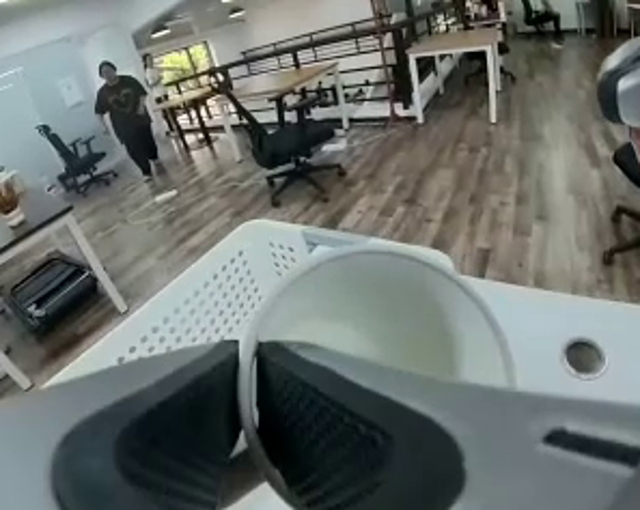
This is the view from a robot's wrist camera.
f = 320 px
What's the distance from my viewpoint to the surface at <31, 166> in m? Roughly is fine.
3.5
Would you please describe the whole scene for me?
This looks like a bright, open office with a wood-look floor, several desks and black wheeled chairs. A person in dark clothes is standing or walking on the left, and a railing runs across the background. In the foreground, a gripper with dark fingertips holds the rim of a pale round container.
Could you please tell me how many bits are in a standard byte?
Eight bits
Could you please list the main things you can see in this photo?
I can see a gripper holding a round white container, a white perforated basket, desks, black office chairs, a black crate, a railing and a person in dark clothes.
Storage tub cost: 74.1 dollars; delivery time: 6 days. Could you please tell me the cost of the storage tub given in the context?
The storage tub costs 74.1 dollars.
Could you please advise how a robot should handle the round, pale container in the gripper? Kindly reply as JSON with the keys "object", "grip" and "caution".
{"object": "round white container", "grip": "pinch the rim firmly between the two fingers", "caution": "keep it steady and avoid knocking it against nearby items"}
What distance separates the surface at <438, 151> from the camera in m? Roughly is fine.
2.6
